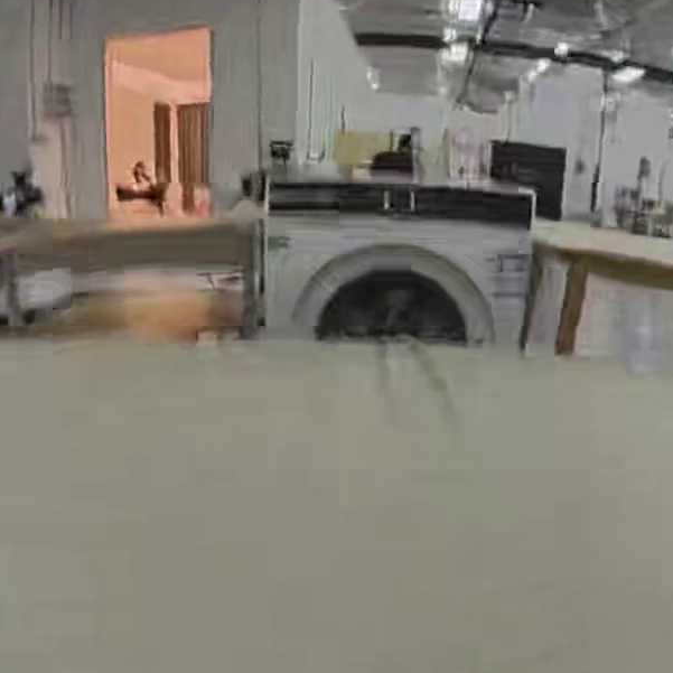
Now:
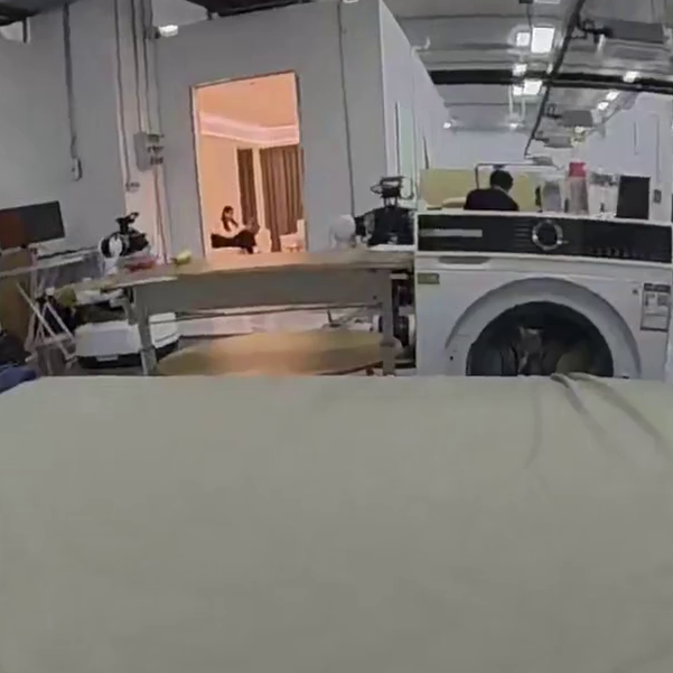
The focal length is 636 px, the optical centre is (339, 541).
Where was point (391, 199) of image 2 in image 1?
[280, 161]
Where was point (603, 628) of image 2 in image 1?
[298, 604]
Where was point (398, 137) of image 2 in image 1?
[311, 97]
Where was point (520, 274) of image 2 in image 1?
[372, 240]
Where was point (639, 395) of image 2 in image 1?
[461, 364]
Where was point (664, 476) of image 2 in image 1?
[444, 447]
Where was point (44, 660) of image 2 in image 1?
out of view
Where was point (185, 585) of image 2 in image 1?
out of view
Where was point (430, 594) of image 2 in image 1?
[143, 564]
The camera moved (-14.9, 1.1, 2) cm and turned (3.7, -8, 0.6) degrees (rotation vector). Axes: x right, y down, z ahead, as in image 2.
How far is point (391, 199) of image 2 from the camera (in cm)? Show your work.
Same point in image 1: (280, 161)
Lens distortion: too large to triangulate
Estimated depth ≈ 255.5 cm
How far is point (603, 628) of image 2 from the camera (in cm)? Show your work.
Same point in image 1: (298, 604)
Lens distortion: too large to triangulate
Estimated depth ≈ 41.2 cm
